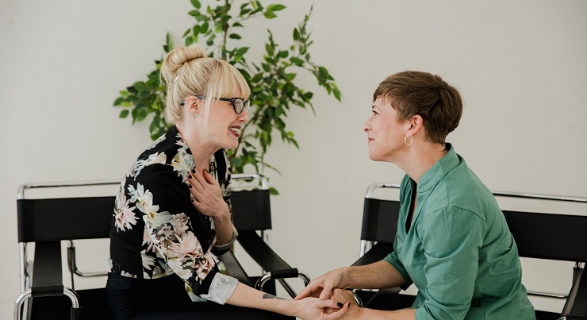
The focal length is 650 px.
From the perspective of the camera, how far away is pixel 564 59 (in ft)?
10.5

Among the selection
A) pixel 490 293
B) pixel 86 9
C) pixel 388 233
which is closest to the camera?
pixel 490 293

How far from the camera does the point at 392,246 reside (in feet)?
7.93

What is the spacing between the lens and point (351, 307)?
6.10 feet

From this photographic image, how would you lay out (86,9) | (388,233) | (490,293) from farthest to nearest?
(86,9)
(388,233)
(490,293)

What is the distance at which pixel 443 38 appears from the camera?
323cm

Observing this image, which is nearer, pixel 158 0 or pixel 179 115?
pixel 179 115

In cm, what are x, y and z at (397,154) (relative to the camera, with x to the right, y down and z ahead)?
(30, -2, 187)

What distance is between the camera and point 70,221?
2379mm

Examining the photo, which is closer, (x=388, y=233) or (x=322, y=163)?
(x=388, y=233)

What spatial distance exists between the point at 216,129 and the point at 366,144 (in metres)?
1.50

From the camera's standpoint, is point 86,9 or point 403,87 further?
point 86,9

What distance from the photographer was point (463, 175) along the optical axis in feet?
5.83

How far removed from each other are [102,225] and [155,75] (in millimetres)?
717

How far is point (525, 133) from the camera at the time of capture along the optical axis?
3.27m

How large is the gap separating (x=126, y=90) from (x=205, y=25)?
69 cm

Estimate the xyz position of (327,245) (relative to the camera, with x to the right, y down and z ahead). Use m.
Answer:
(0.18, 0.46, 3.47)

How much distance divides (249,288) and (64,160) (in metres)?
1.64

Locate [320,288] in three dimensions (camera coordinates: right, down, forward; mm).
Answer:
(83, 400, 2020)

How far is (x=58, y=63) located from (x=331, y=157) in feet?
4.65

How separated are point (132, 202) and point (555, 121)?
7.42ft

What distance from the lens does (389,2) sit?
10.6 feet

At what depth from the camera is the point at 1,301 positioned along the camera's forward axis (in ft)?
10.6
